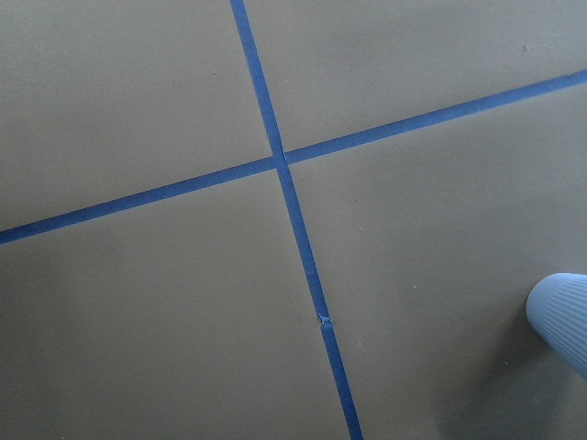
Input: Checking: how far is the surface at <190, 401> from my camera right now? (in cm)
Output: About 35.1 cm.
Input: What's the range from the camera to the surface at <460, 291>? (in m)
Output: Roughly 0.344 m from the viewpoint.
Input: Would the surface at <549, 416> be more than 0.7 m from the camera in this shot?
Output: No.
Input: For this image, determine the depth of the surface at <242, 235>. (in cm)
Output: 34.3 cm, roughly.
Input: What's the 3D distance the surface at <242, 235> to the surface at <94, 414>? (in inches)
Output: Best guess: 7.7 in.
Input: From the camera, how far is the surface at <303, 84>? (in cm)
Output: Roughly 33.5 cm.
